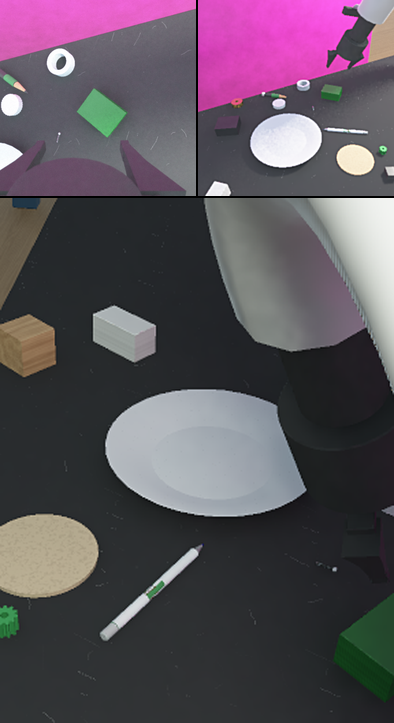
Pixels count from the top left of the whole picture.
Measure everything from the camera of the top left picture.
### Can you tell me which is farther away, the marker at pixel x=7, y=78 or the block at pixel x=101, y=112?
The marker is further.

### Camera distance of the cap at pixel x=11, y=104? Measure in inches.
Close to 12.9 in.

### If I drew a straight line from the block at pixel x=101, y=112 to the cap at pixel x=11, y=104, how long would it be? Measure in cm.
Somewhere around 19.8 cm.

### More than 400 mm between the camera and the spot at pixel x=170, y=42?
no

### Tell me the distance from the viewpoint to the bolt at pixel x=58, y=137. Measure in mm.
I'd estimate 306 mm.

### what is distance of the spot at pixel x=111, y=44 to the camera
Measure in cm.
Somewhere near 29.5 cm.

